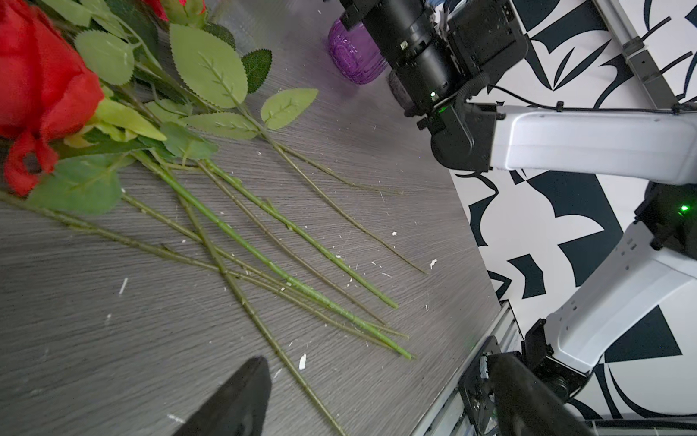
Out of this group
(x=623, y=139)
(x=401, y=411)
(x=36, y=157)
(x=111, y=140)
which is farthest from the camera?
(x=401, y=411)

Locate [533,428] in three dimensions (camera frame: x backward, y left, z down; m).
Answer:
(-0.069, -0.046, 0.049)

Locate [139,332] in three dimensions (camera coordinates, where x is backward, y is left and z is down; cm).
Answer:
(-18.9, 12.3, 6.3)

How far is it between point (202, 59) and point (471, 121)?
243 mm

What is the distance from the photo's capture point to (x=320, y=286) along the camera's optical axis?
0.989 ft

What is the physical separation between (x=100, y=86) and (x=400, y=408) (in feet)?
1.189

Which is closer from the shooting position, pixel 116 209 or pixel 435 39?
pixel 116 209

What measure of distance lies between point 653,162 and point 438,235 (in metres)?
0.344

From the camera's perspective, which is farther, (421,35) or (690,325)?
(690,325)

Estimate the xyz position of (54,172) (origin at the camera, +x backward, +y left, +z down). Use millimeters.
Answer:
(-174, 157, -23)

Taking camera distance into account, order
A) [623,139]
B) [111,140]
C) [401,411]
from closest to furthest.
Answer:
[111,140] → [623,139] → [401,411]

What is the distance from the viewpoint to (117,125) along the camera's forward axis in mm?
185

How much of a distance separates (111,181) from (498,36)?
12.56 inches

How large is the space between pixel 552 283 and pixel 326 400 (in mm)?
660

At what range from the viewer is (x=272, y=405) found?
22.8 centimetres

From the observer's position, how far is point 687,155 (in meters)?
0.223

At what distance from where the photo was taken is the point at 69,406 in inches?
6.33

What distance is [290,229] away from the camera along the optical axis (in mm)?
298

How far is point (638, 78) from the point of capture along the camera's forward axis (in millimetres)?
539

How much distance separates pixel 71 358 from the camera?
0.548 ft

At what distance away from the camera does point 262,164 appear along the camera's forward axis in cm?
30.1

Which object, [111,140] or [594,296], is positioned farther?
[594,296]

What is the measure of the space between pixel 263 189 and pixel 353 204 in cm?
13.4
